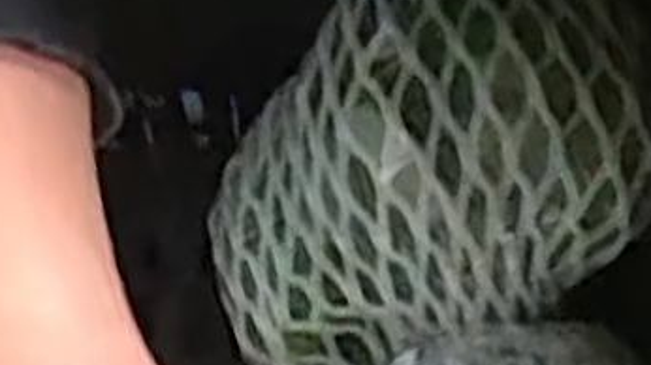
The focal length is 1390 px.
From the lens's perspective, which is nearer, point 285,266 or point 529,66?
point 529,66

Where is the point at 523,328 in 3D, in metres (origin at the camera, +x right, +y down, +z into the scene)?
(0.053, 0.039, 0.368)

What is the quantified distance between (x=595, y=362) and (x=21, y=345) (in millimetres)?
191

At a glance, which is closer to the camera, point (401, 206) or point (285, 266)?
point (401, 206)

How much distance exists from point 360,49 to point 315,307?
7.9cm

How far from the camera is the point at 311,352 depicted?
0.420 meters

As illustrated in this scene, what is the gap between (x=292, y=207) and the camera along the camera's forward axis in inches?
15.76

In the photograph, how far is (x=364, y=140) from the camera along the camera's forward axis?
14.43 inches

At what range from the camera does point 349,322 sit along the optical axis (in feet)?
1.340

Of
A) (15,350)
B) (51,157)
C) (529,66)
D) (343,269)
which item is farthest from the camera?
(343,269)

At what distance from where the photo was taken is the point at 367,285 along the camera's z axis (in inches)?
15.28

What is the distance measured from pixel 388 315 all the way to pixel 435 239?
0.035m

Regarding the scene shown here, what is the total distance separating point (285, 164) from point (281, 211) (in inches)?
0.54

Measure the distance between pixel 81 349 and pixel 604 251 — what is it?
0.194m

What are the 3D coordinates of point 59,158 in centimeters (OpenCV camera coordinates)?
(-4.2, -0.4, 22.1)

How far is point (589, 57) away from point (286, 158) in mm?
97

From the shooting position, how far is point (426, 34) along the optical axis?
0.363m

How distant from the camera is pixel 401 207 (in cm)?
36.8

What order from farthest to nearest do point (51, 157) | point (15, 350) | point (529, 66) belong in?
point (529, 66) > point (51, 157) > point (15, 350)

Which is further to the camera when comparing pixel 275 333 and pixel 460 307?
pixel 275 333

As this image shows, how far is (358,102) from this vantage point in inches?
14.53

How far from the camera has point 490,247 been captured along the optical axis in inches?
14.23

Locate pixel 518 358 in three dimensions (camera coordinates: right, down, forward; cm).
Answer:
(5.0, 4.5, 35.6)
